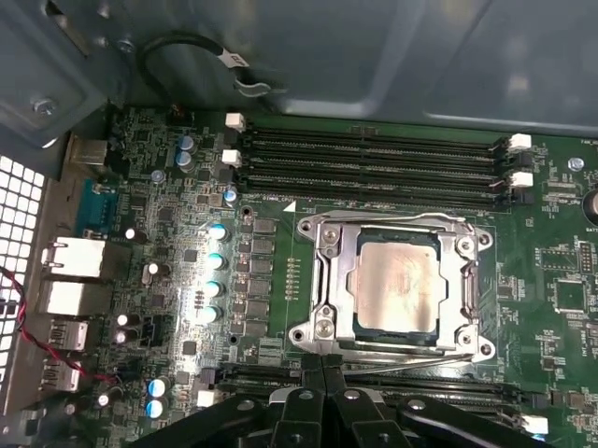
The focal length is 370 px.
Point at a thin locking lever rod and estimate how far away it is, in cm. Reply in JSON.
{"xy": [411, 365], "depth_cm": 18.1}
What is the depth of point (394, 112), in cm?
20.0
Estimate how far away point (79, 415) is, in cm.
17.8
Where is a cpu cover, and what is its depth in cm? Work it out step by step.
Position in the image: (329, 281)
Edges: (312, 287), (478, 291)
Apparent size = √((478 - 312)² + (291 - 287)²) = 166 px
Real size ≈ 8.3 cm
Distance = focal length × real size / apparent size = 370 × 8.3 / 166 = 18.5 cm
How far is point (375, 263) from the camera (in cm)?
18.5
